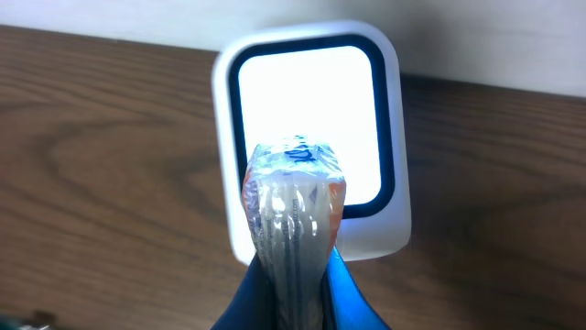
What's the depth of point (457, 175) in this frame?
approx. 8.2 in
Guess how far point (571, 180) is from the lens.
approx. 8.0 in
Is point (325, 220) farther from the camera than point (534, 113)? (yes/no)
no
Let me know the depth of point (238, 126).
approx. 5.5 in
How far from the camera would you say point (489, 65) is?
approx. 8.8 in
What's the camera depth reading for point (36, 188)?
approx. 8.8 in
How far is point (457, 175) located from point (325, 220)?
approx. 6.9 in
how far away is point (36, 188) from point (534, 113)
approx. 14.9 in
